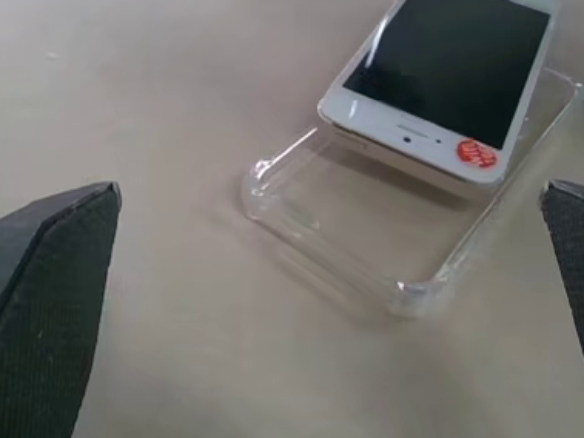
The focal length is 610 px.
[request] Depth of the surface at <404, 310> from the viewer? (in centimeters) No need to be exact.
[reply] It's 14 centimeters away.
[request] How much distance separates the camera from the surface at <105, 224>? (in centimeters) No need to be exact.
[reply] It's about 9 centimeters away.
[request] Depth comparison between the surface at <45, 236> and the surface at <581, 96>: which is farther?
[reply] Probably the surface at <581, 96>.
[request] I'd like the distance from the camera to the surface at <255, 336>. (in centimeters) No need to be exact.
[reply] 13 centimeters from the camera.
